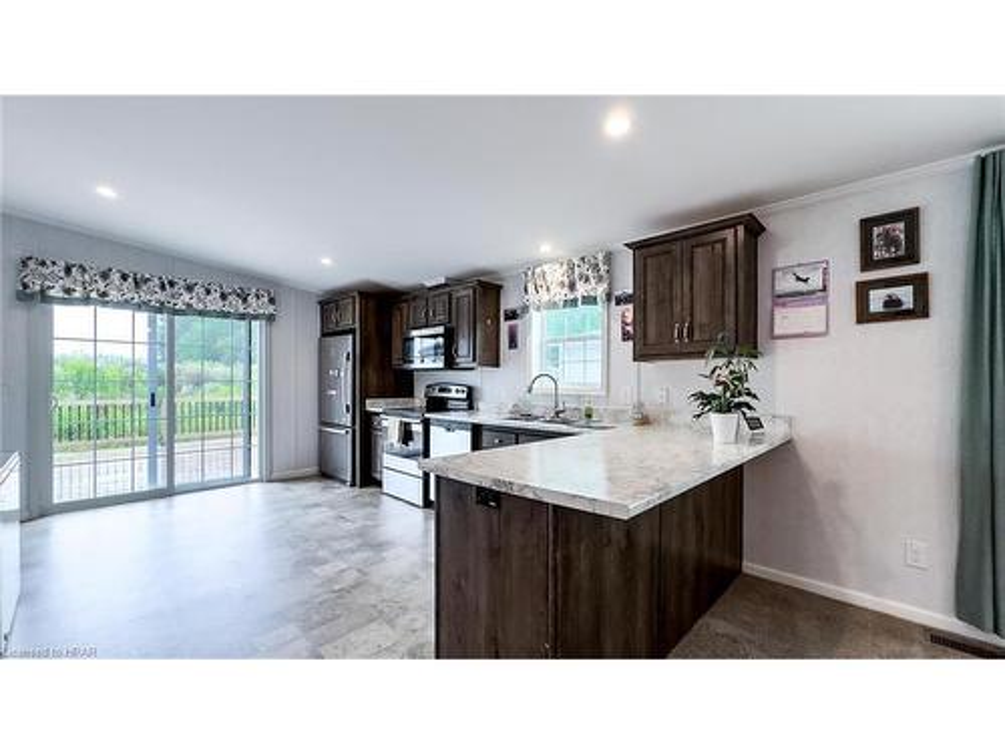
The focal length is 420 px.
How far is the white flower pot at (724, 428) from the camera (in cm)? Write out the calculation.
Edges: (710, 428), (740, 428)
Actual size ≈ 15.5 cm
Size in pixels = 740 − 710 = 30 px
Distance = focal length × actual size / size in pixels = 420 × 15.5 / 30 = 217.0 cm
